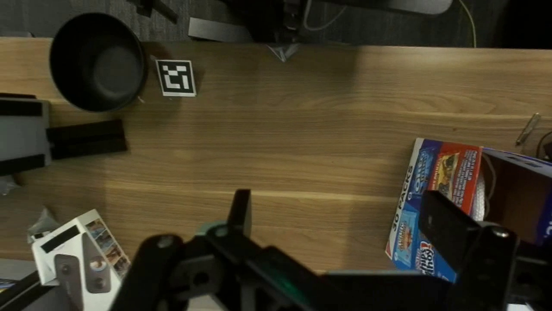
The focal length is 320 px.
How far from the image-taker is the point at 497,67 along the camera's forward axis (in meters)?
0.572

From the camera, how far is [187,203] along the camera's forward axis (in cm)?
65.4

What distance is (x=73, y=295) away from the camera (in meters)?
0.648

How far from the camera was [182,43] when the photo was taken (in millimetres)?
606

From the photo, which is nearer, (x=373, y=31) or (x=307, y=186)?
(x=307, y=186)

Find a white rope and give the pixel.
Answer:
[479,199]

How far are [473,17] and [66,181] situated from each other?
4.924ft

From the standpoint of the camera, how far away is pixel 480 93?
0.581 meters

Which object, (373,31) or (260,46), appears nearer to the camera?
(260,46)

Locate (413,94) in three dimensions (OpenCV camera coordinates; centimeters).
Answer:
(25.4, -11.7, 58.9)

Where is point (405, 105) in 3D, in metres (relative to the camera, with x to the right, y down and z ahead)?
(0.240, -0.098, 0.593)

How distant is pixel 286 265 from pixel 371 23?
4.574 ft

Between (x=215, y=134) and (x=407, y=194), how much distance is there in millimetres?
381

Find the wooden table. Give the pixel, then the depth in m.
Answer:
[302,142], 0.616 m

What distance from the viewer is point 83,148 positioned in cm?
64.4

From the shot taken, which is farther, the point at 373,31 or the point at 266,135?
the point at 373,31

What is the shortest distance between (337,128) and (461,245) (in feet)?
1.616

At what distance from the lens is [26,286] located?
611mm

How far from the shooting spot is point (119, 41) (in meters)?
0.602
